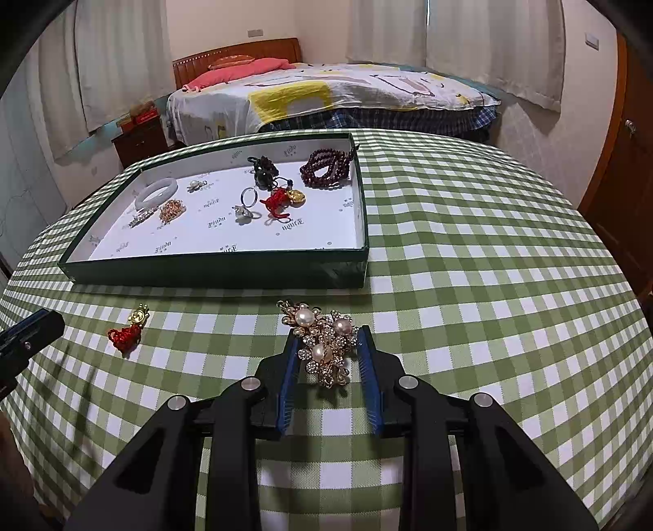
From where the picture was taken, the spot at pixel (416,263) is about 0.178 m away.
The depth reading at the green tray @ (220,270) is 0.151 m.
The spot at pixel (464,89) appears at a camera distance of 0.932 m.
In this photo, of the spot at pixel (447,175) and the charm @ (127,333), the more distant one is the spot at pixel (447,175).
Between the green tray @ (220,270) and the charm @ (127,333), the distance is 0.089 m.
